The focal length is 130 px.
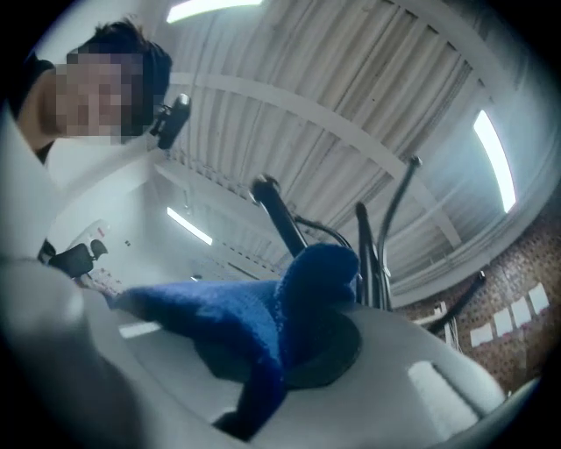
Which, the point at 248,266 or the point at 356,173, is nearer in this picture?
the point at 356,173

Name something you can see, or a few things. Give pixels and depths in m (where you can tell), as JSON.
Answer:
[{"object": "cloth", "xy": [280, 316]}, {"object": "pole", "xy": [282, 224], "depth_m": 0.099}]

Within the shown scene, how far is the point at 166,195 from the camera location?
265.4 centimetres

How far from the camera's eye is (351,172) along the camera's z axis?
1.377 metres

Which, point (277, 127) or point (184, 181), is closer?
point (277, 127)

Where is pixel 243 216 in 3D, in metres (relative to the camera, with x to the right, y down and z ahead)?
(-0.612, -0.081, 1.991)

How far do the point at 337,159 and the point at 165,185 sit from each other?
362.9cm

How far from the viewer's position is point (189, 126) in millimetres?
1589

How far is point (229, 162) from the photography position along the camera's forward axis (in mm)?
1830

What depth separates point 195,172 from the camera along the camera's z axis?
215.8 centimetres

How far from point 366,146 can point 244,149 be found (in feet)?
4.757

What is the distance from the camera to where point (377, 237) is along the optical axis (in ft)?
5.862

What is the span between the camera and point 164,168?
75.74 inches

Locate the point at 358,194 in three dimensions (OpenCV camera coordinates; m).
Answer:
(0.936, -0.339, 1.507)

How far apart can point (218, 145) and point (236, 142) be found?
13.28 inches

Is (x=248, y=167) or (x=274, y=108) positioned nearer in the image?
(x=274, y=108)

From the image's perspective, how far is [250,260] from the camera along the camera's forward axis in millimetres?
3560

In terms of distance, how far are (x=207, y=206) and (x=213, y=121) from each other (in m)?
1.772
